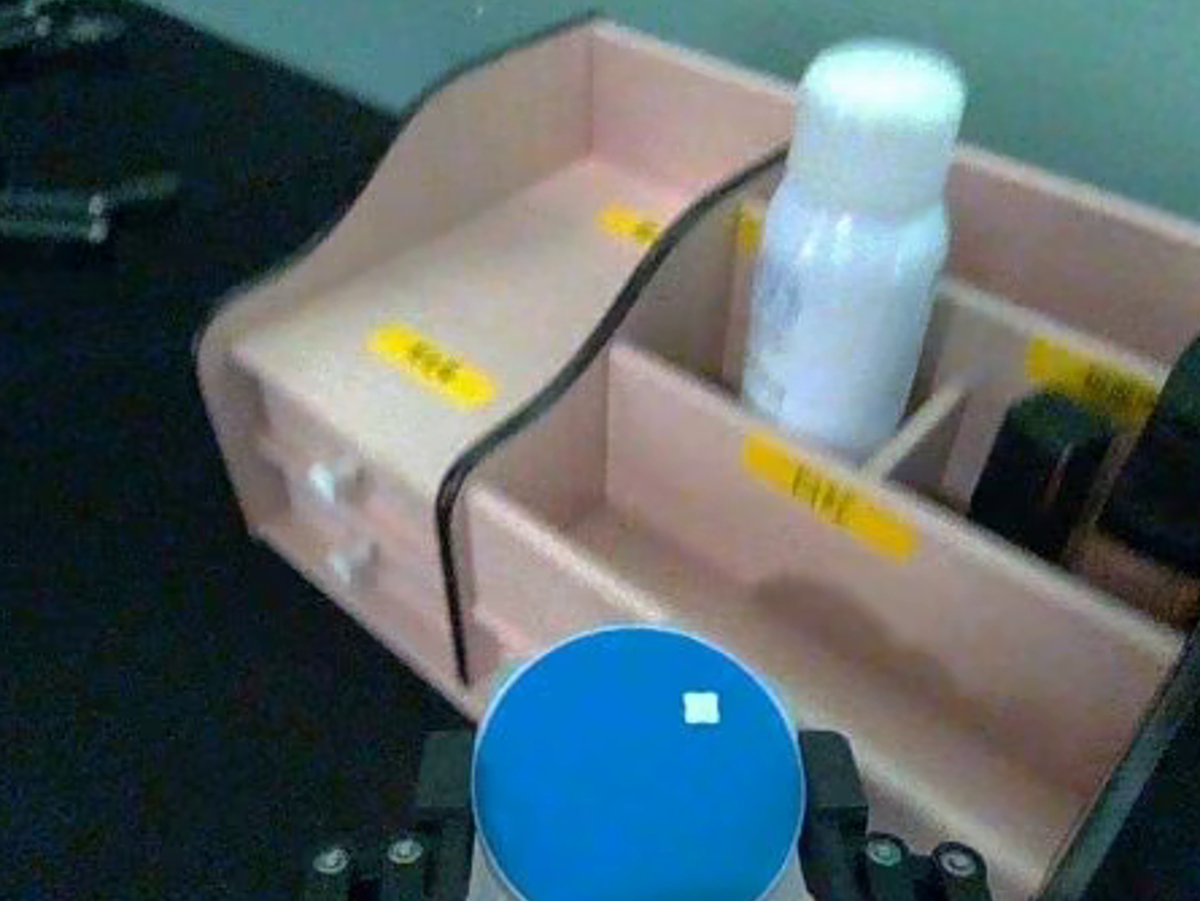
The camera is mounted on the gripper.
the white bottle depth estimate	9.3 inches
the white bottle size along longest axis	3.8 inches
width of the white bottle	1.6 inches
